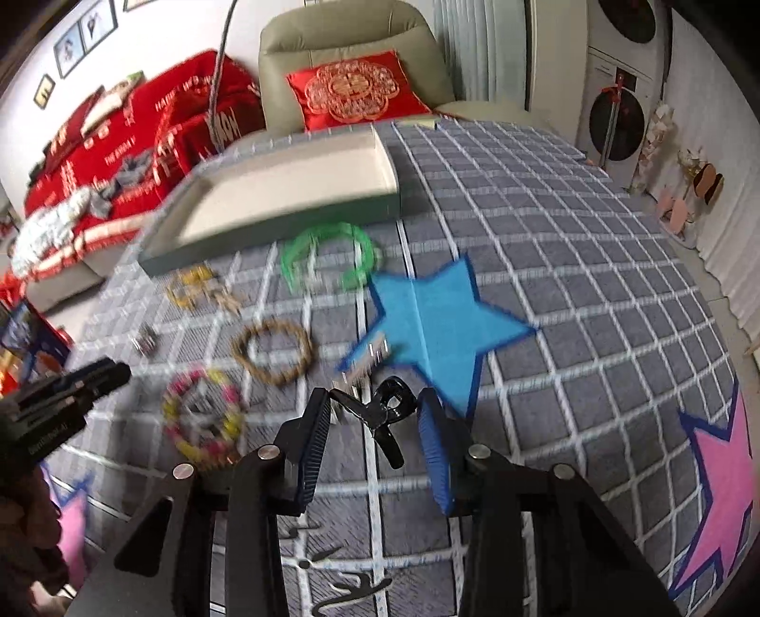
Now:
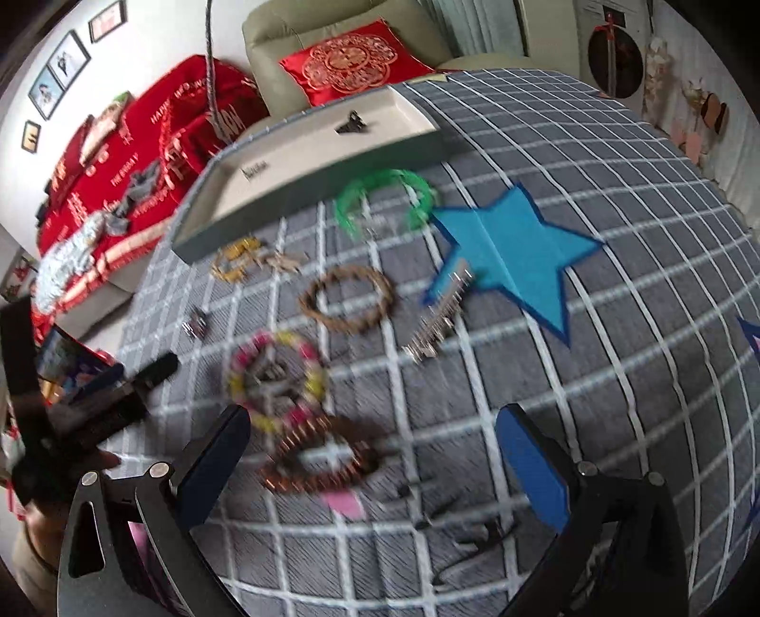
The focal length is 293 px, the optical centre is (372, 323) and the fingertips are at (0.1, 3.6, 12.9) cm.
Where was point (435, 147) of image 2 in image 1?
[392, 206]
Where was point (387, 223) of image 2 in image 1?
[323, 283]
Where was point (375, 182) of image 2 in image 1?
[327, 234]
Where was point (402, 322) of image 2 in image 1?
[316, 384]
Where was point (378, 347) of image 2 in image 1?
[291, 402]
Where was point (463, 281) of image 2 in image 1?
[377, 355]
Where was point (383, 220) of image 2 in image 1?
[319, 280]
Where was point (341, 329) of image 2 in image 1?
[262, 380]
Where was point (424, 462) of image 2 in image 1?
[313, 512]
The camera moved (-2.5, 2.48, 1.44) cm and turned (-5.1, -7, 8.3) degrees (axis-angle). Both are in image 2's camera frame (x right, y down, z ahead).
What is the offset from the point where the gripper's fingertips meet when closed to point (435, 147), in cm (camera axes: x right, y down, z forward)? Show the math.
In image 1: (392, 206)
Lens distortion: too large to triangulate
Depth: about 21.2 cm
Right of the camera: about 5.4 cm
Down from the camera: about -15.0 cm
Offset = (right, down, depth) - fingertips = (5.4, -15.0, 21.2) - (0.1, 3.6, 12.9) = (5.3, -18.6, 8.3) cm
Would closing now pinch that exact spot? no
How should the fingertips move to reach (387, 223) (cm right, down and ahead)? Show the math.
In image 1: (323, 283)
Lens distortion: too large to triangulate
Depth: about 19.8 cm
Right of the camera: about 1.1 cm
Down from the camera: about -7.1 cm
Offset = (right, down, depth) - fingertips = (1.1, -7.1, 19.8) - (0.1, 3.6, 12.9) = (1.0, -10.7, 6.9) cm
Would closing now pinch that exact spot? no
